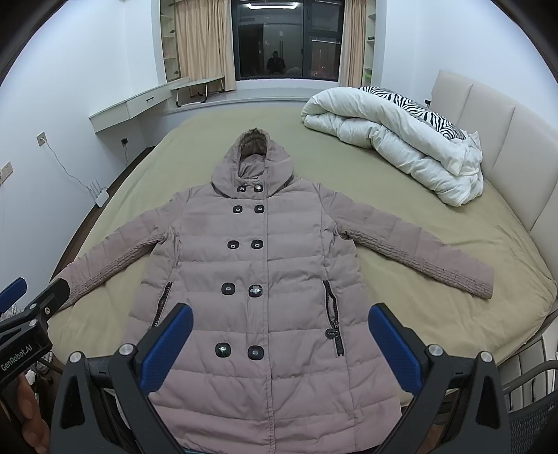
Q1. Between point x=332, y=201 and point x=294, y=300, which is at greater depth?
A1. point x=332, y=201

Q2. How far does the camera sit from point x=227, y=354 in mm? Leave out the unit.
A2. 278

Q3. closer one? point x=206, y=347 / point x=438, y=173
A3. point x=206, y=347

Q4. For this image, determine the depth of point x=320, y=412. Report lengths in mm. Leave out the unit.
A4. 223

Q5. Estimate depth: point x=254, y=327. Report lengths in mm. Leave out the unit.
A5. 308

